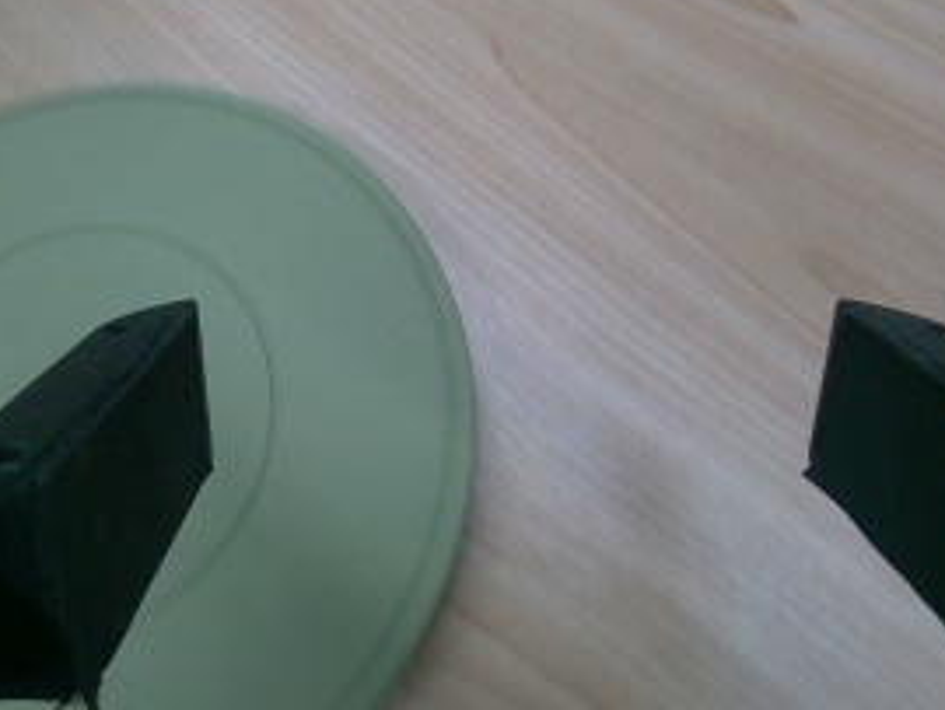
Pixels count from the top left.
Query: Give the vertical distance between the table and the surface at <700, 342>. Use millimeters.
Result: about 0 millimeters
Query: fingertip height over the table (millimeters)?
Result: about 53 millimeters
